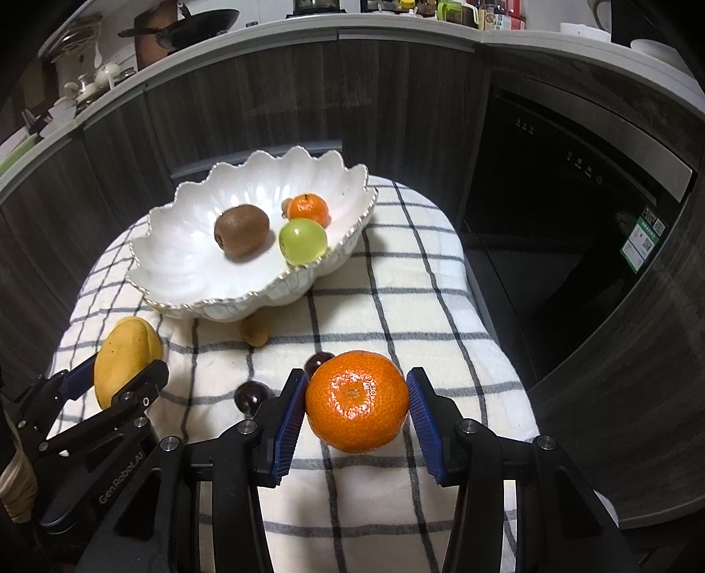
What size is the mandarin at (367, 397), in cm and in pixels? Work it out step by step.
Real span ≈ 4.2 cm
Endpoints: (308, 417), (406, 385)
Span in the image = √((406 − 308)² + (417 − 385)²) = 103 px
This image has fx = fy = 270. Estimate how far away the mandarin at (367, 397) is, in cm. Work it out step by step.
Distance = focal length × real span / span in the image = 270 × 4.2 / 103 = 11.0 cm
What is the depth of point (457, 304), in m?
0.252
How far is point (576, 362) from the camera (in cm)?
35.8
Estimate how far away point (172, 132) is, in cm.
57.2
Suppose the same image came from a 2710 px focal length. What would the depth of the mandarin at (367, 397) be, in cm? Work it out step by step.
Distance = focal length × real span / span in the image = 2710 × 4.2 / 103 = 110.5 cm
